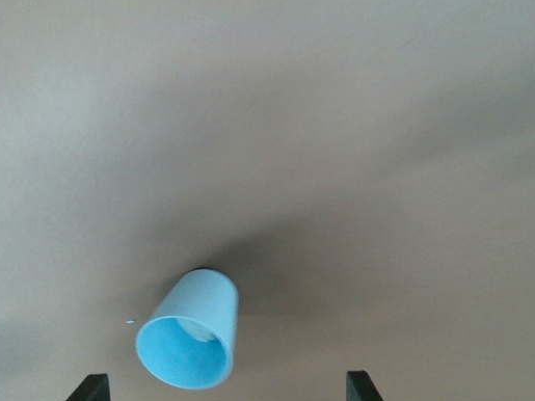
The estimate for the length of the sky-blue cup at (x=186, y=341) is 9.9 cm.
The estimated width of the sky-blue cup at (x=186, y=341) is 7.0 cm.
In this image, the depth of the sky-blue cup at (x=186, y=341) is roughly 35.9 cm.
